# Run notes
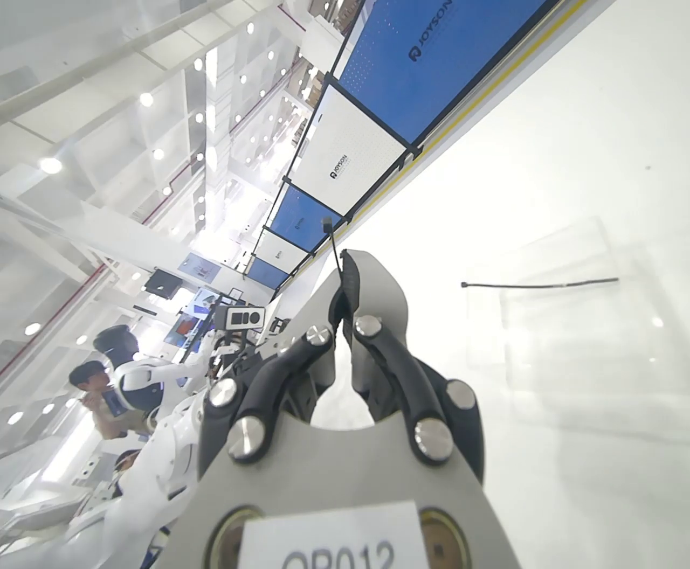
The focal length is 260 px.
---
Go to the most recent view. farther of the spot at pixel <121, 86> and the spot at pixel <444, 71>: the spot at pixel <121, 86>
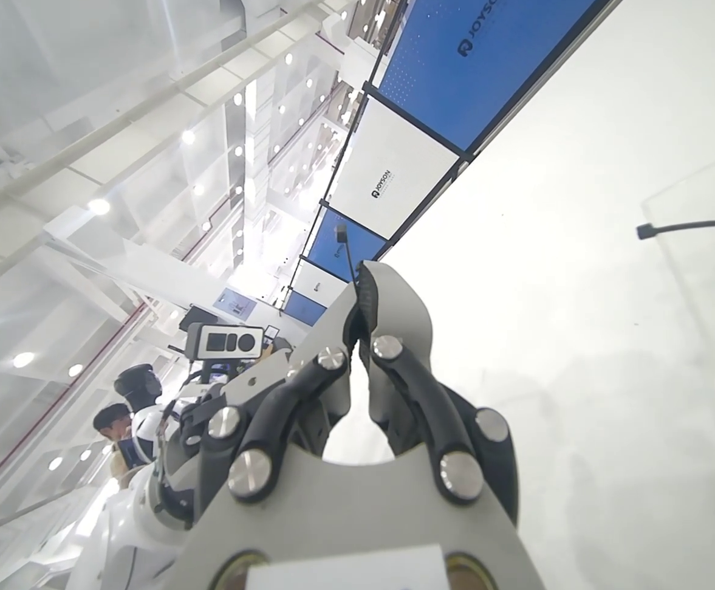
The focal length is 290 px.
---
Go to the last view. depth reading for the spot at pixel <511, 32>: 1.62 meters
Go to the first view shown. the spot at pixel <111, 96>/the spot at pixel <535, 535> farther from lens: the spot at pixel <111, 96>
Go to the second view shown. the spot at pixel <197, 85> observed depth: 6.02 meters
